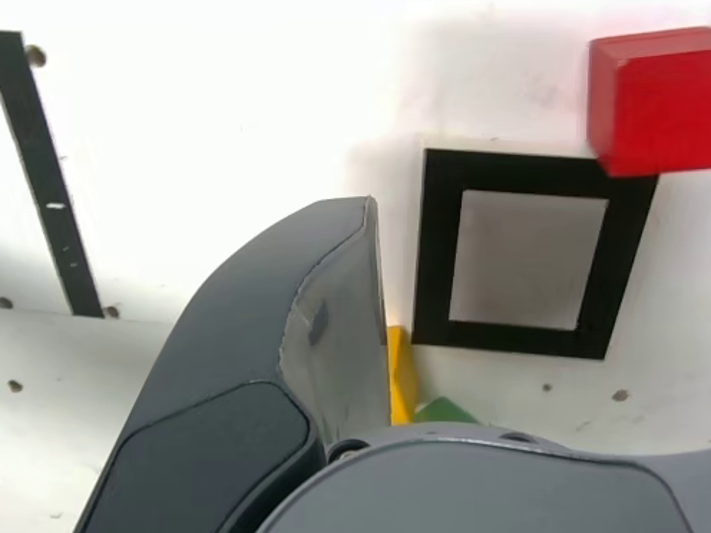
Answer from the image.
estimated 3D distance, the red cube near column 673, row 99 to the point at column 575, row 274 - 10.0 centimeters
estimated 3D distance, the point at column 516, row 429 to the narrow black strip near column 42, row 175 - 27.9 centimeters
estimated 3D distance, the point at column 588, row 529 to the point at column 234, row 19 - 21.7 centimeters
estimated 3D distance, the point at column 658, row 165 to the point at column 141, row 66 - 20.4 centimeters
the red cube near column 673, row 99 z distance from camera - 17.3 centimeters
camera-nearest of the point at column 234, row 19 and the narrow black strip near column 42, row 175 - The point at column 234, row 19
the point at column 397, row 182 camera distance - 24.5 centimeters
